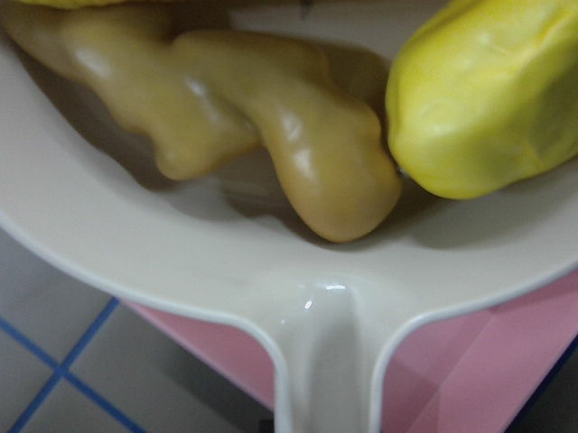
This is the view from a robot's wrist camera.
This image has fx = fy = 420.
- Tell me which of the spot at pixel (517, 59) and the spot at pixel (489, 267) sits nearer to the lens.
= spot at pixel (517, 59)
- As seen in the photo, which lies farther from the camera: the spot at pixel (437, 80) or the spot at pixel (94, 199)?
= spot at pixel (94, 199)
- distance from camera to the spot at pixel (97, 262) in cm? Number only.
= 12.2
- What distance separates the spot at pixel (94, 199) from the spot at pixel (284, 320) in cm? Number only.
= 7.8
